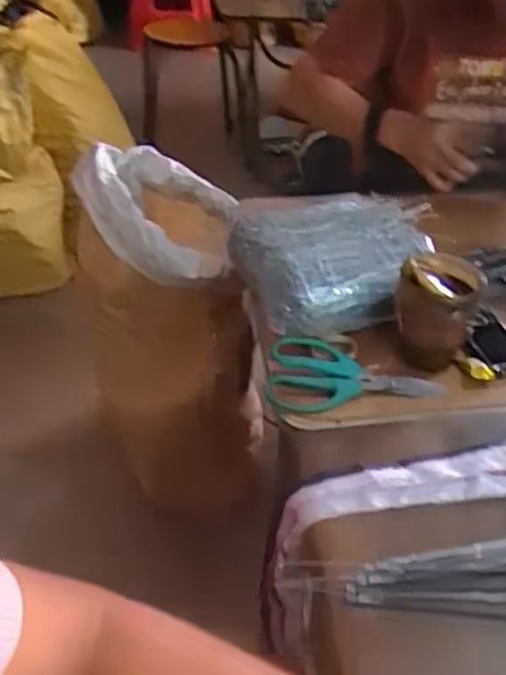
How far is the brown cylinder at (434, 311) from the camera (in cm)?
73.8
